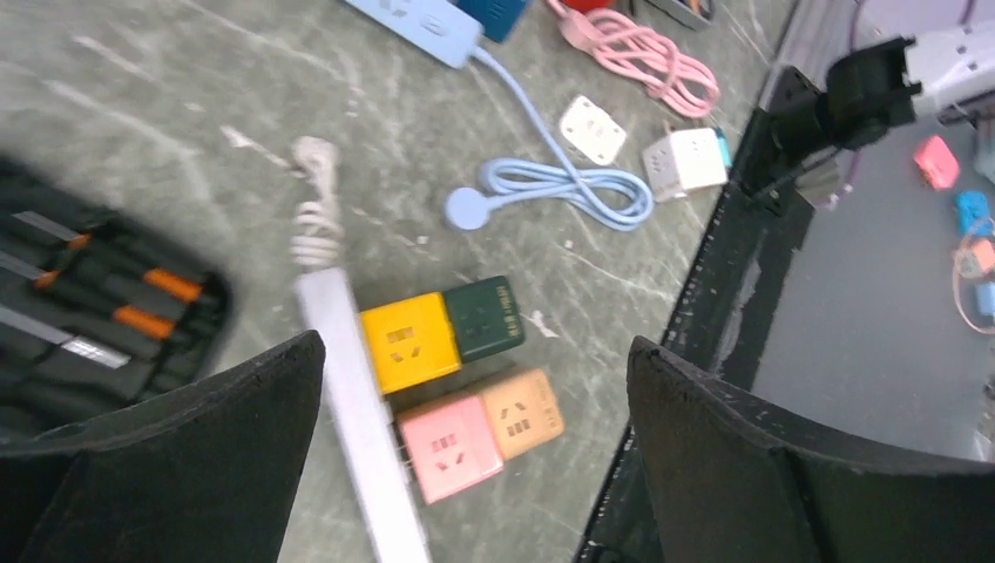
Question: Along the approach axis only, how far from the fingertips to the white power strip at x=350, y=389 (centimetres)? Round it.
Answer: Close to 7 centimetres.

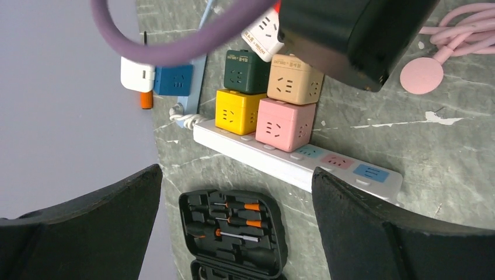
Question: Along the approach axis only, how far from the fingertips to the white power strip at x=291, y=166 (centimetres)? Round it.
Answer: Close to 9 centimetres.

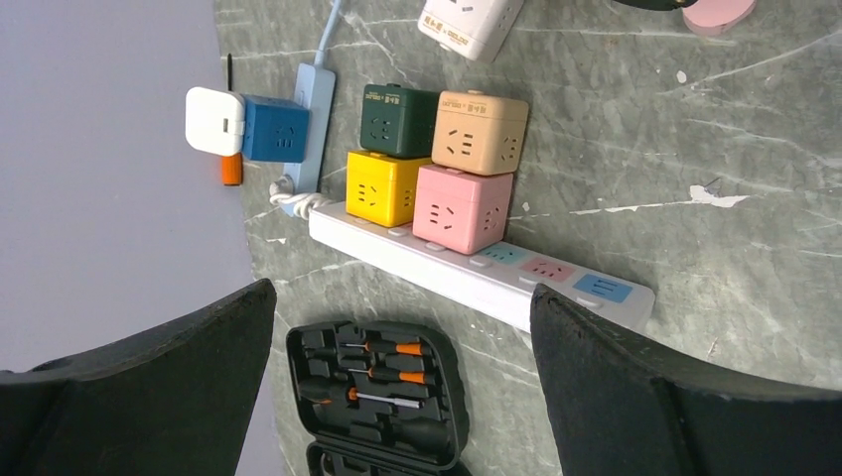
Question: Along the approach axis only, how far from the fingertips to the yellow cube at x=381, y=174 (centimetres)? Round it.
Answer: Close to 20 centimetres.

